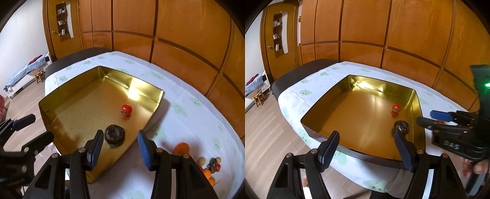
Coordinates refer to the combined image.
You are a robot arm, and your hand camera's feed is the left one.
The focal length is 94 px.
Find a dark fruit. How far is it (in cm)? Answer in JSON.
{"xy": [114, 135], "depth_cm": 18.3}
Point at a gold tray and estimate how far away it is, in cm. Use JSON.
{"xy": [46, 113], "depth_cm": 24.0}
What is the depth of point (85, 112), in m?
0.251
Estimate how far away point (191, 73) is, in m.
0.335
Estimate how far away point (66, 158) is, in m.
0.066
